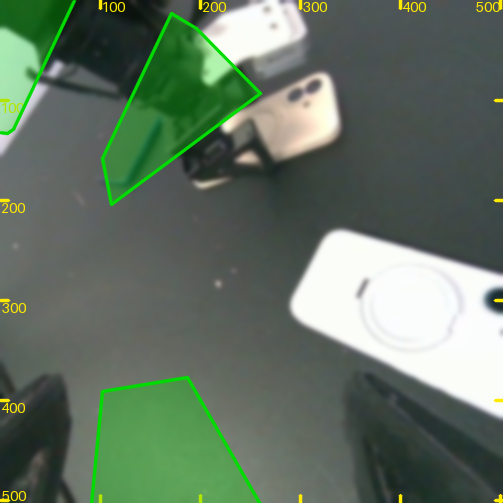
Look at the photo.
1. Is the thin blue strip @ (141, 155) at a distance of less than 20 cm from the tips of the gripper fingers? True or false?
false
